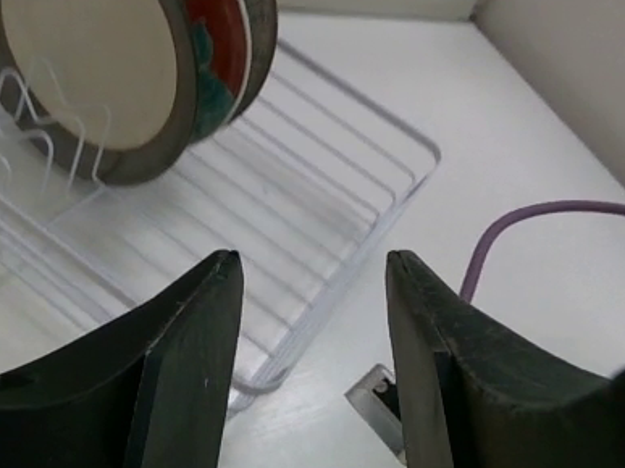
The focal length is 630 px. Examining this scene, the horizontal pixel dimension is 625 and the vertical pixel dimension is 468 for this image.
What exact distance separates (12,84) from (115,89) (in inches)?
4.24

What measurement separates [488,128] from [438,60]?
0.145 meters

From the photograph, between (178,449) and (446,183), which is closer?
(178,449)

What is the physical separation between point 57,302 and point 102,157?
4.74 inches

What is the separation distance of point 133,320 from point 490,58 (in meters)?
0.970

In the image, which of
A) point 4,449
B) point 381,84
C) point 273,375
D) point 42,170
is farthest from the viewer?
point 381,84

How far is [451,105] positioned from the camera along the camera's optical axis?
2.748ft

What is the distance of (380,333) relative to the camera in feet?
1.799

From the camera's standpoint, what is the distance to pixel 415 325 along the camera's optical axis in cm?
9.8

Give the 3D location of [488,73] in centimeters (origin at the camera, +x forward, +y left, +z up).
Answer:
(93.7, -26.8, 24.4)

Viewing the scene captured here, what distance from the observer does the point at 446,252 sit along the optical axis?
0.643m

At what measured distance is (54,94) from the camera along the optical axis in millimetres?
505

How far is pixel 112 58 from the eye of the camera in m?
0.460

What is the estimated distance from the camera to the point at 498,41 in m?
1.059

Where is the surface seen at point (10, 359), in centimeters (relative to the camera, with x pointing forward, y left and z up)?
(42.9, 20.0, -8.2)

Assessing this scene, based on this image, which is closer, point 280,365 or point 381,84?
point 280,365

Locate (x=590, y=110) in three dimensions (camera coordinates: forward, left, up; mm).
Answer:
(930, -422, 187)

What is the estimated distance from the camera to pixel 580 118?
0.949 meters

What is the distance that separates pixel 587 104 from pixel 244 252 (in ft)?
2.118

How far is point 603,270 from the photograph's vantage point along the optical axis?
2.356ft

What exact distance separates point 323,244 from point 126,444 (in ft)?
1.708

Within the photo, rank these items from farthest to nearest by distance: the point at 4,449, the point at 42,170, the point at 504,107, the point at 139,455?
the point at 504,107 → the point at 42,170 → the point at 139,455 → the point at 4,449

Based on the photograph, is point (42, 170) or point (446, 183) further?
point (446, 183)
